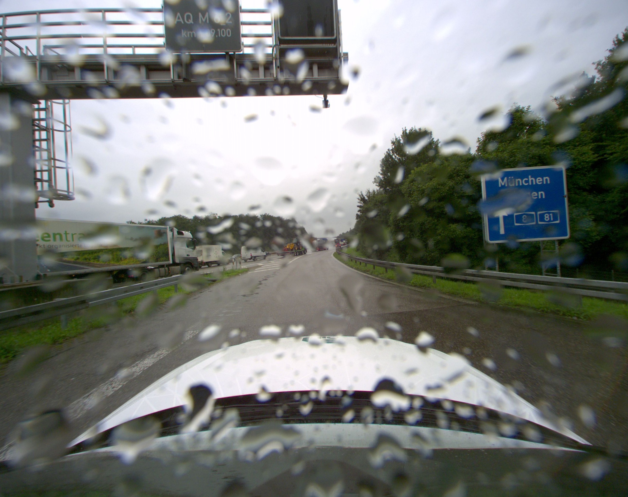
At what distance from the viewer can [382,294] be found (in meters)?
7.41

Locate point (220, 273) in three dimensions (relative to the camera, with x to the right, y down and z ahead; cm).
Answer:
(-697, 186, 1670)

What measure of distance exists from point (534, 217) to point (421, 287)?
3991mm

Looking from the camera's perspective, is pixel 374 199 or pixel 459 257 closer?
pixel 459 257

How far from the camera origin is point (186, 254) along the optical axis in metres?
19.4

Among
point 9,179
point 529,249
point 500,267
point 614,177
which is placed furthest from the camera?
point 614,177

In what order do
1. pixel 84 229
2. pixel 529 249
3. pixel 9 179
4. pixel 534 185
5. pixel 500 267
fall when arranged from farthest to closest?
pixel 84 229 → pixel 500 267 → pixel 529 249 → pixel 534 185 → pixel 9 179

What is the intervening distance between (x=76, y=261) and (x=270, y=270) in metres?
10.7

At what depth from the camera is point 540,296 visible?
20.0 ft

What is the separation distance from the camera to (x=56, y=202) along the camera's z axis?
6553 millimetres

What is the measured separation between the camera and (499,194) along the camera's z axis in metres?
7.36

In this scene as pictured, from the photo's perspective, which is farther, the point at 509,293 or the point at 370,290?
the point at 370,290

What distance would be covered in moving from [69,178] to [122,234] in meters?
9.16

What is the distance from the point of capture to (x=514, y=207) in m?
7.33

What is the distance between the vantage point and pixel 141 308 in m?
6.73

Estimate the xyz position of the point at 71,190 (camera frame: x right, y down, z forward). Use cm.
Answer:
(-723, -162, 687)

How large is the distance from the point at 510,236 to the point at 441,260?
551 cm

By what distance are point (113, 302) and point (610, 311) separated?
11.3 m

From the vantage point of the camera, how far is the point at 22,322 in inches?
157

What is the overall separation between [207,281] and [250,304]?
6.37 metres

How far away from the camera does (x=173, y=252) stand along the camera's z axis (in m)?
18.2

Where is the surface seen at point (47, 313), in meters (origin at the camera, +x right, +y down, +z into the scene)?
(-5.03, 1.21, 4.36)

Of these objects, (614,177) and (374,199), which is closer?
(614,177)
